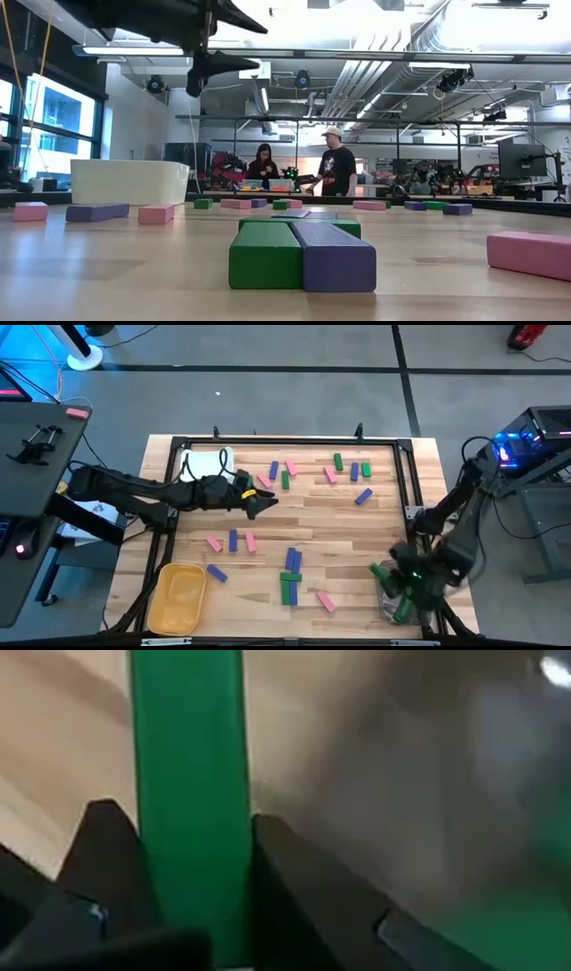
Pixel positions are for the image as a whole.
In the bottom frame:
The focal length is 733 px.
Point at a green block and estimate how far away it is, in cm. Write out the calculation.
Pixel: (183, 653)
Endpoints: (128, 685), (243, 678)
Size in pixels = √((243 − 128)² + (685 − 678)²) = 115 px
Real size ≈ 1.5 cm
Distance from the camera = focal length × real size ÷ size in pixels = 733 × 1.5 ÷ 115 = 9.6 cm
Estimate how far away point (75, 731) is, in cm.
30.0
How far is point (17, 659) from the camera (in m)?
0.30
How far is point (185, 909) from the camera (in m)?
0.10
